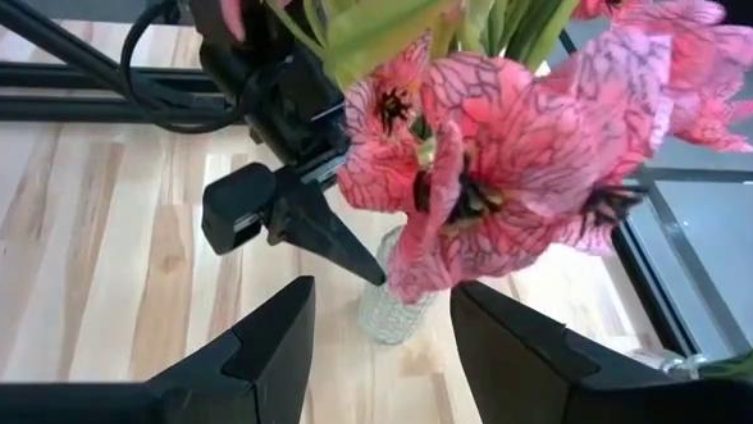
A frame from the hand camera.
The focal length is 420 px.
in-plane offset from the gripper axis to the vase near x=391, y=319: right: 19 mm; down: 132 mm
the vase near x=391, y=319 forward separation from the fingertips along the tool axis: 192 mm
